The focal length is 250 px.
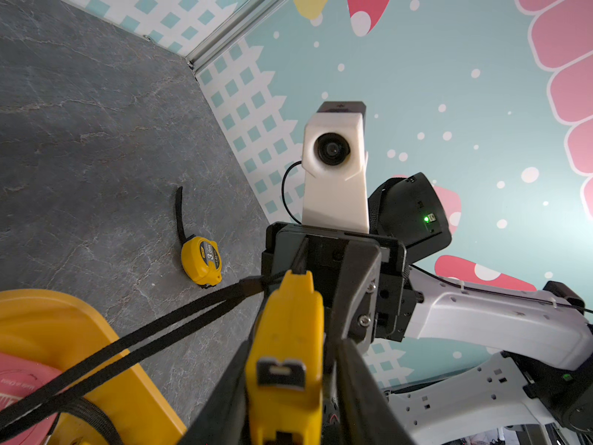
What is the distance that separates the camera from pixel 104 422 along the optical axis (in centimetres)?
19.3

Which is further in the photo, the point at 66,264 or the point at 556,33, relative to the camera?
the point at 556,33

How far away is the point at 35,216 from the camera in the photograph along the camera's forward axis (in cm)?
21.5

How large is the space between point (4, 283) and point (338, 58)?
0.630 metres

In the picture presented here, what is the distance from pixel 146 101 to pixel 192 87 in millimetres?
174

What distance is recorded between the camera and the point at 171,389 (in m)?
0.263

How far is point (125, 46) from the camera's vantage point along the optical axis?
40.0cm

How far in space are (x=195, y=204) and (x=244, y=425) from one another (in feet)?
1.226

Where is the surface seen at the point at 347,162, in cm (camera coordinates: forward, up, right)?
(15.2, 3.5, 3.1)

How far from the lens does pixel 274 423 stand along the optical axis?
71 mm

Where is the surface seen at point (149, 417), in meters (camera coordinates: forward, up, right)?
(0.195, -0.142, -0.114)

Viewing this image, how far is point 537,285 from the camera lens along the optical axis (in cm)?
58.0

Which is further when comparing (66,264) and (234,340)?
(234,340)

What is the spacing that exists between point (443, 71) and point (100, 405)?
0.715 m

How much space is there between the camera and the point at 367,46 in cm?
54.4

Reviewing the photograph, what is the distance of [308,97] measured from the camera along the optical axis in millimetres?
595

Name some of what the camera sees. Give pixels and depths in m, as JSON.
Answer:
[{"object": "box", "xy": [50, 308], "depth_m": 0.160}, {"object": "tape measure", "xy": [289, 327], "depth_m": 0.076}]

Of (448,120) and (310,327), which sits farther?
(448,120)
